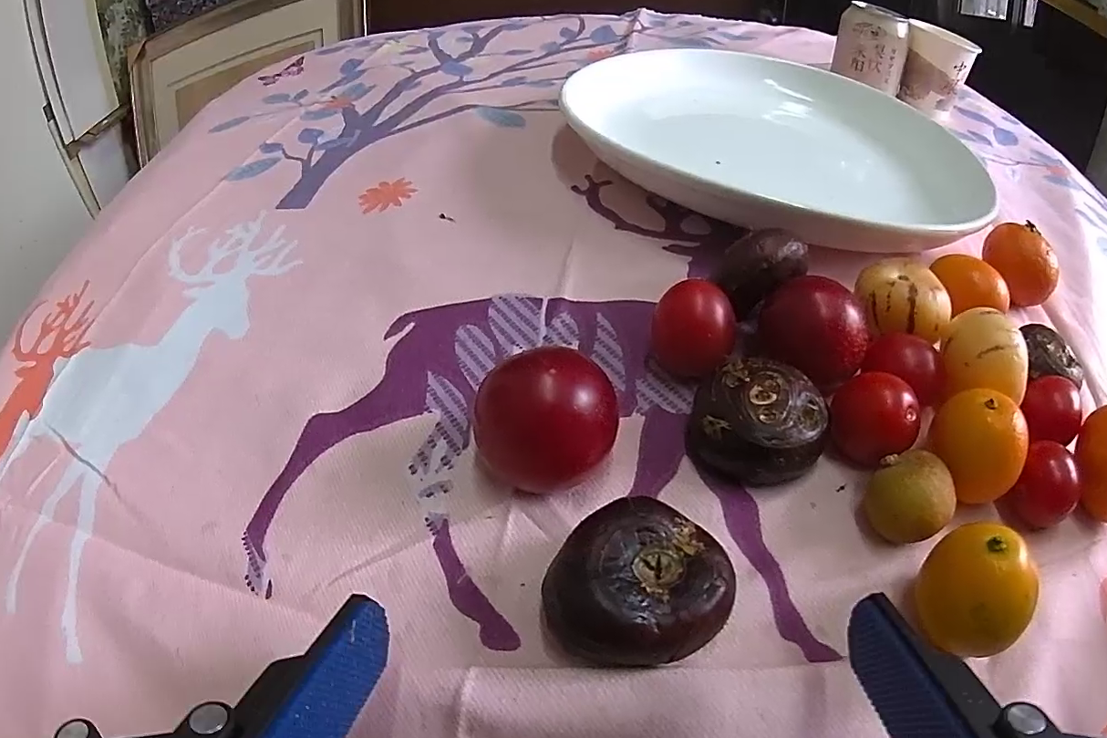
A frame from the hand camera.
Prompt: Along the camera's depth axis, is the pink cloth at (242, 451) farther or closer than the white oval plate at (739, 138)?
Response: Closer.

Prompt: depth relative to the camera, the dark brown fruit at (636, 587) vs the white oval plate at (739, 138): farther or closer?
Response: Closer.

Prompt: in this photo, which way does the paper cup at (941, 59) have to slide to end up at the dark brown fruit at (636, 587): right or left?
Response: Left.

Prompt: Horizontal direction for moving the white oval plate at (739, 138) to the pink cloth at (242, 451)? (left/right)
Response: Left.

